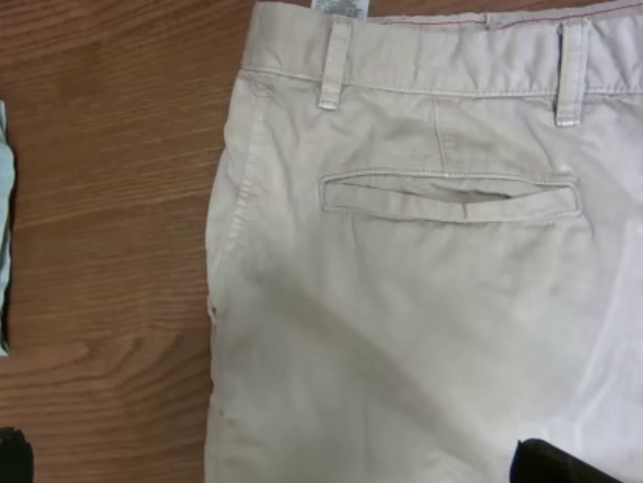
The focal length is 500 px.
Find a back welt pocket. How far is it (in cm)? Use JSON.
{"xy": [384, 192], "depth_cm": 31.8}
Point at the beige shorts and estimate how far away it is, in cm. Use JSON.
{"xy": [486, 225], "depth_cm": 30.7}
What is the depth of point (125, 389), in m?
0.35
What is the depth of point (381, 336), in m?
0.32
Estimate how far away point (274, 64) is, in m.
0.33
